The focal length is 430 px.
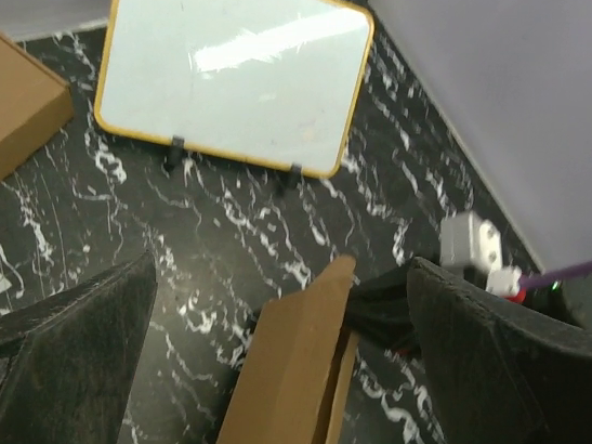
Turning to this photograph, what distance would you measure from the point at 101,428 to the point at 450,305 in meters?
0.094

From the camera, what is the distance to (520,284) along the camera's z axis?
0.272 metres

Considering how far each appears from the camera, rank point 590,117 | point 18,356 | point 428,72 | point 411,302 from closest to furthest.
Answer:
point 18,356 < point 411,302 < point 590,117 < point 428,72

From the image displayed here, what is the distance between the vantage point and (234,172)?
529 millimetres

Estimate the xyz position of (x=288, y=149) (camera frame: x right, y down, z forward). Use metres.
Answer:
(-0.010, -0.090, 0.528)

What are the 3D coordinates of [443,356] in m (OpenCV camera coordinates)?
(0.039, 0.036, 0.115)

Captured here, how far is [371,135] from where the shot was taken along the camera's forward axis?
650mm

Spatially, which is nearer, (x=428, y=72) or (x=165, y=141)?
(x=165, y=141)

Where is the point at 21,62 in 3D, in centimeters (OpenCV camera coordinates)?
(-27.6, -16.0, 41.1)

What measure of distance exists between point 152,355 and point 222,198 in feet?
0.632

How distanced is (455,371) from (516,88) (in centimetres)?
69.1

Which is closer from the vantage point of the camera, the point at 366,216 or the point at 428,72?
the point at 366,216

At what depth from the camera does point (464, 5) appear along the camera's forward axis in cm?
68.2

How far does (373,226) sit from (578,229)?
36.3 cm

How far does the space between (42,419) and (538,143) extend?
76.3 centimetres

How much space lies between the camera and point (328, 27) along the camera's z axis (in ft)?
1.658

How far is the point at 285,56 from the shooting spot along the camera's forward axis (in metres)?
0.497

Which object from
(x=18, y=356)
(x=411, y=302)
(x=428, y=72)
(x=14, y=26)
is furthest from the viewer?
(x=428, y=72)

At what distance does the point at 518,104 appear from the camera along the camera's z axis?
681 mm

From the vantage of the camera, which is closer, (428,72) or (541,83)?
(541,83)

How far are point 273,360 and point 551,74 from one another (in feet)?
1.917

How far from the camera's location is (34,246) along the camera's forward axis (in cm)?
40.9

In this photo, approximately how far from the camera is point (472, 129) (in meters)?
0.754
